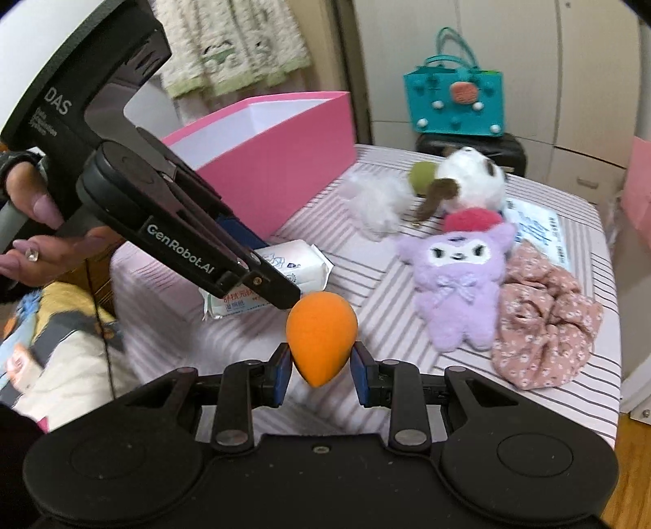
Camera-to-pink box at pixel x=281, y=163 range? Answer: The pink box at pixel x=281, y=163 sits about 28.8 centimetres away.
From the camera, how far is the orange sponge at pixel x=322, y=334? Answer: 14.1 centimetres from the camera.
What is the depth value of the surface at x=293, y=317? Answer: 15.0 centimetres from the camera.
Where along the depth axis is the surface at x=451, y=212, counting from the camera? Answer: Somewhere near 25.8 centimetres.
